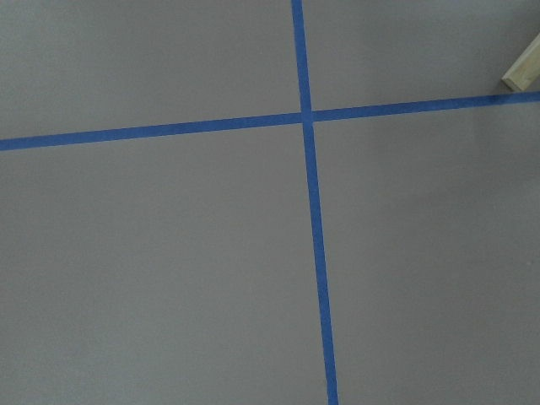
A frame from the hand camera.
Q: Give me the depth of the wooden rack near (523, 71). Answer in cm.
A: 35.6 cm
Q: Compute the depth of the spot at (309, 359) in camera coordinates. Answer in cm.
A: 37.7 cm
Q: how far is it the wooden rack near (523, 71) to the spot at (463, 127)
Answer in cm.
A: 7.0 cm
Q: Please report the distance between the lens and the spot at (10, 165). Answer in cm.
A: 36.0 cm
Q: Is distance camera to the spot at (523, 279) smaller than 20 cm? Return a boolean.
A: false
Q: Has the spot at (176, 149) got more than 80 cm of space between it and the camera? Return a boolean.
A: false
